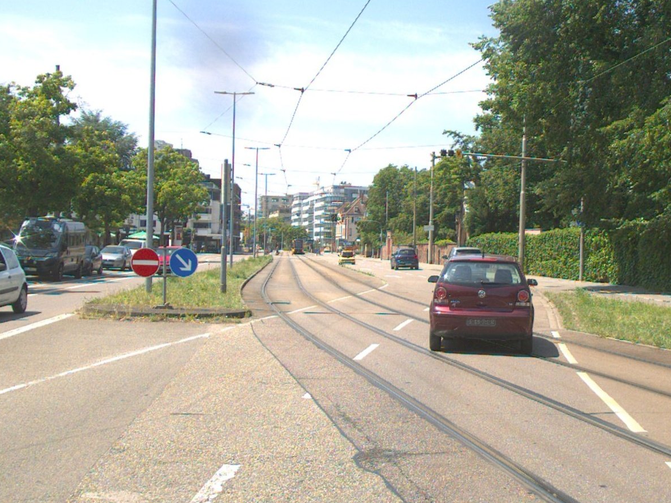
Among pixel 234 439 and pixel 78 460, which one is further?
pixel 234 439

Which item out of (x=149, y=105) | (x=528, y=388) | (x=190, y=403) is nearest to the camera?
(x=190, y=403)

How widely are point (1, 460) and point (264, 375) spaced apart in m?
4.66

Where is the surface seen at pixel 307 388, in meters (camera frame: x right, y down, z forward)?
(-0.30, 1.40, 9.88)

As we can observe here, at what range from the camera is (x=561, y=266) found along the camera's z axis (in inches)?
1851

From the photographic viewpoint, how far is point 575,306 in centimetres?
2423

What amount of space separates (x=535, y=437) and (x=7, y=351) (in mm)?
8168

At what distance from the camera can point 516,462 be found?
6.66 m

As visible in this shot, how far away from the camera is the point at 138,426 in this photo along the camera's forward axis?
7.75 m

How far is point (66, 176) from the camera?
47458mm

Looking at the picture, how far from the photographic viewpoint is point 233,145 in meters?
54.8

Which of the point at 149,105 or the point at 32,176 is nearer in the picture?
the point at 149,105

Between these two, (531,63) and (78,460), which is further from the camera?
(531,63)

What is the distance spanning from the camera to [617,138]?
3180cm

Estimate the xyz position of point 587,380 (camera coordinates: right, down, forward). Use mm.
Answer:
(2998, 1469, 10780)

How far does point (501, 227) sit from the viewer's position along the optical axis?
70.6m

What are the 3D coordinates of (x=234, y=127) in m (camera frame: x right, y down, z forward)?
(-5.96, -6.98, 54.73)

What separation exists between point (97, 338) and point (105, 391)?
219 inches

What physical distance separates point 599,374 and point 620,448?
4415 millimetres

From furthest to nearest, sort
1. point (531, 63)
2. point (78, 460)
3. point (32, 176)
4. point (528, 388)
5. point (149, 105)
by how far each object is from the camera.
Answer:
1. point (32, 176)
2. point (531, 63)
3. point (149, 105)
4. point (528, 388)
5. point (78, 460)

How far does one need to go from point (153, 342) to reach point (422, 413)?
6.76 m

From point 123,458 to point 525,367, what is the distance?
652cm

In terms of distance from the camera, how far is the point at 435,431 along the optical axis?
302 inches
